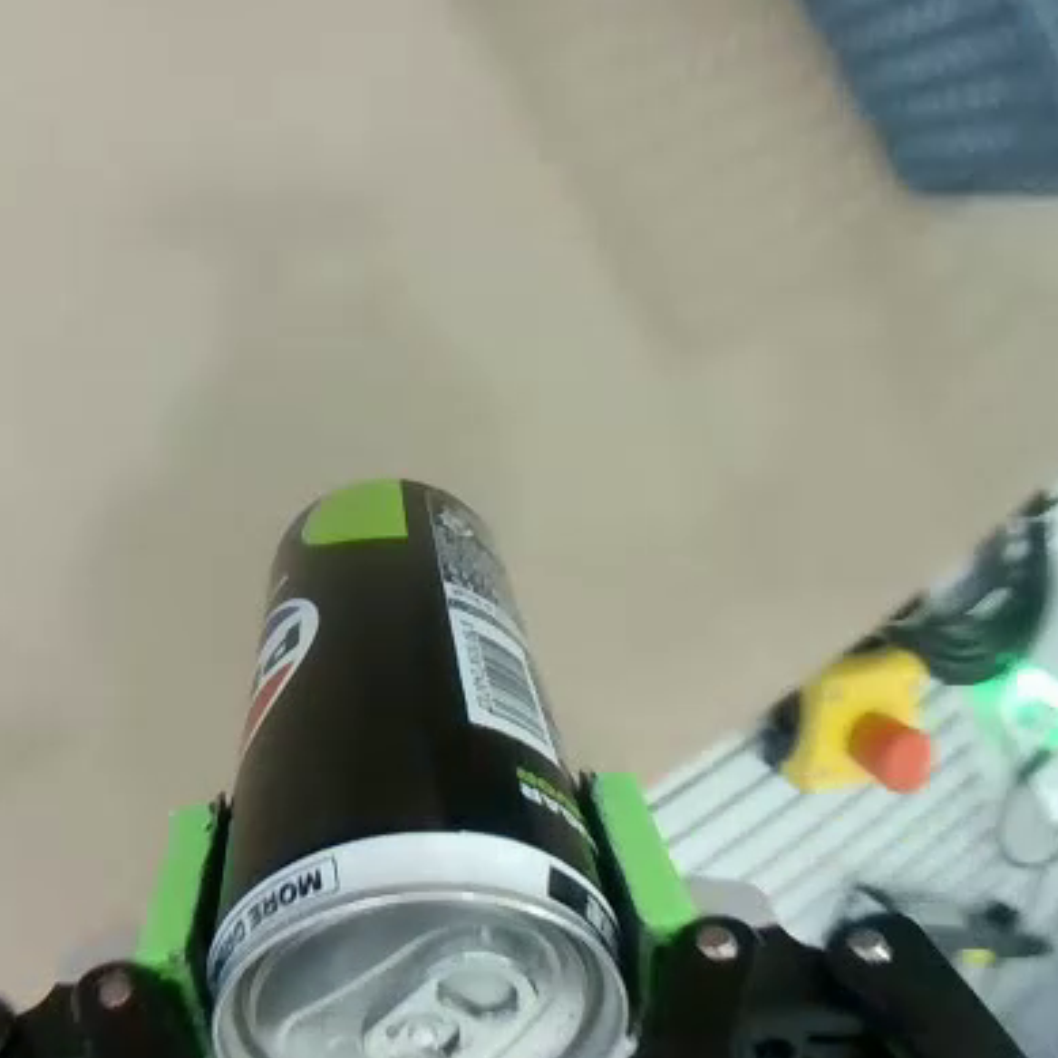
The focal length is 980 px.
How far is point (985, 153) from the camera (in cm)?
31.2
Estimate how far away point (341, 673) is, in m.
0.144
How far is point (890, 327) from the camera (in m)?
0.380
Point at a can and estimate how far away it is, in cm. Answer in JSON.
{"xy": [414, 980], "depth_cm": 10.9}
